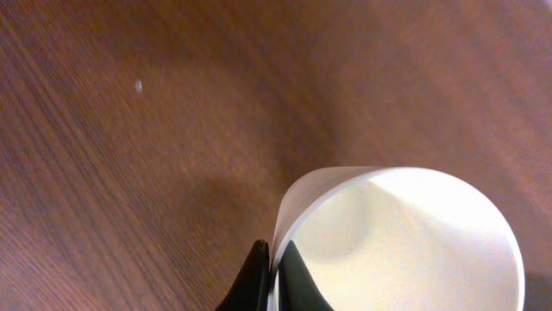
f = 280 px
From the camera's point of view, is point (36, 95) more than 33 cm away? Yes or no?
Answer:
no
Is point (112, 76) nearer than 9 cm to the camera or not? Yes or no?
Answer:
no
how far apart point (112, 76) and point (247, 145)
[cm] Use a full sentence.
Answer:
The distance from point (112, 76) to point (247, 145) is 9.9 cm.
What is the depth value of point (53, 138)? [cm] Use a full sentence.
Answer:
The picture puts point (53, 138) at a depth of 17.0 cm.
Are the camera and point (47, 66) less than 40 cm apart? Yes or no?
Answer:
yes
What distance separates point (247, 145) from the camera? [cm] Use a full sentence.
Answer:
Point (247, 145) sits 19.1 cm from the camera.
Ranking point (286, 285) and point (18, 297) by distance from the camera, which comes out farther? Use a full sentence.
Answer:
Out of point (286, 285) and point (18, 297), the one further from the camera is point (18, 297).
